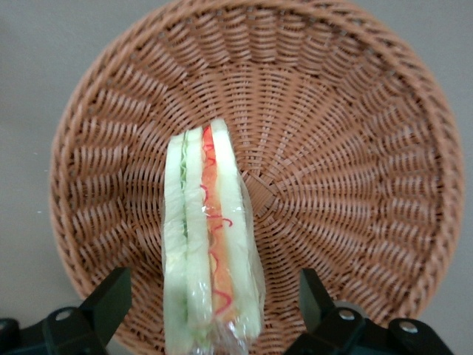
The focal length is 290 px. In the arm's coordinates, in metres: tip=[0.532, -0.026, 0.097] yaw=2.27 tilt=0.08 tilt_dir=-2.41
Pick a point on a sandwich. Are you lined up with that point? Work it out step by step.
Sandwich: pixel (211, 244)
Where the gripper would land: (217, 273)
Error right in the image ≈ -0.002 m
Error up in the image ≈ 0.020 m
Image right, in the arm's axes = (cos(yaw), sin(yaw)) = (cos(2.27), sin(2.27)) = (-0.644, 0.765)
Image up, in the arm's axes = (-sin(yaw), cos(yaw)) = (-0.765, -0.644)
Move = error right × image right + error up × image up = -0.002 × (-0.644, 0.765) + 0.020 × (-0.765, -0.644) = (-0.014, -0.014) m
New position = tip + move = (0.532, -0.026) + (-0.014, -0.014) = (0.518, -0.040) m
Distance to move = √((-0.014)² + (-0.014)²) = 0.01980 m
Lined up (within 0.02 m)? 0.01980 < 0.02, so yes
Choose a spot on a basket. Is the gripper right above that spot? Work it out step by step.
Basket: pixel (354, 148)
Where the gripper would land: (217, 273)
Error right in the image ≈ 0.109 m
Error up in the image ≈ 0.072 m
Image right, in the arm's axes = (cos(yaw), sin(yaw)) = (cos(2.27), sin(2.27)) = (-0.644, 0.765)
Image up, in the arm's axes = (-sin(yaw), cos(yaw)) = (-0.765, -0.644)
Move = error right × image right + error up × image up = 0.109 × (-0.644, 0.765) + 0.072 × (-0.765, -0.644) = (-0.125, 0.037) m
New position = tip + move = (0.532, -0.026) + (-0.125, 0.037) = (0.407, 0.011) m
Distance to move = √((-0.125)² + 0.037²) = 0.130 m
Lined up (within 0.02 m)? 0.130 ≥ 0.02, so no
